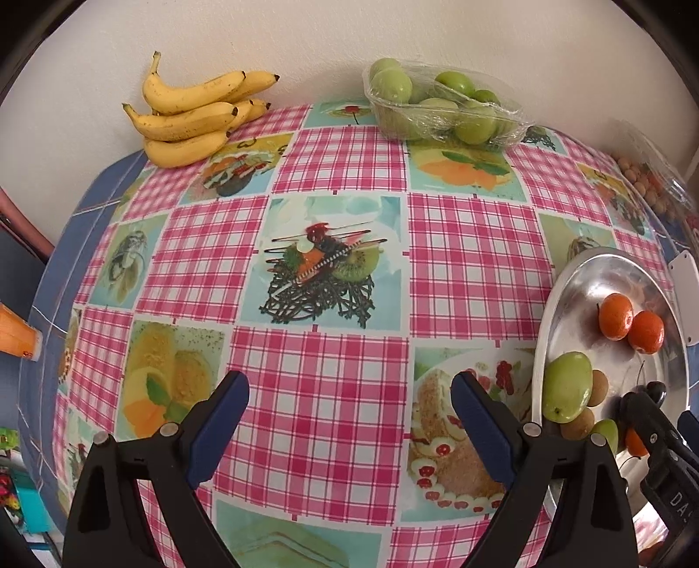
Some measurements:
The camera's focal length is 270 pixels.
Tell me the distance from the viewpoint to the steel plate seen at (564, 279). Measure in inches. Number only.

5.4

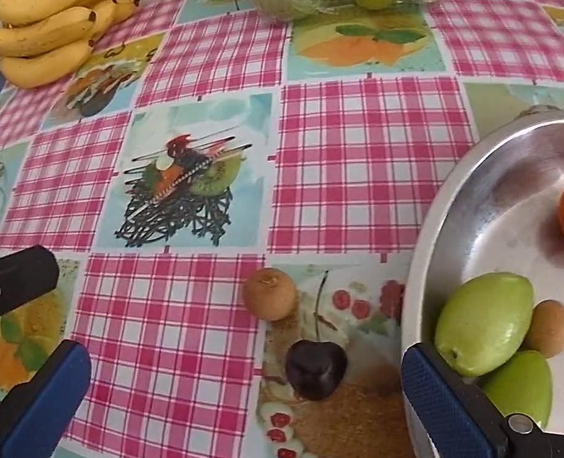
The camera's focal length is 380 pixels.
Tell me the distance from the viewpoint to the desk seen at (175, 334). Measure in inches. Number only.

7.6

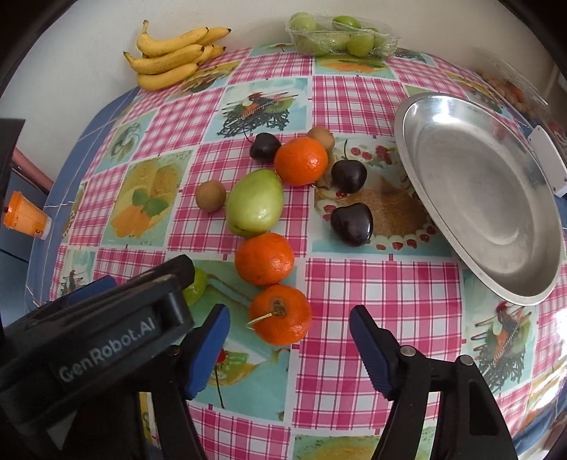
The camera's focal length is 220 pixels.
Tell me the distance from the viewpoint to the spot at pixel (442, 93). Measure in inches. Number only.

6.0

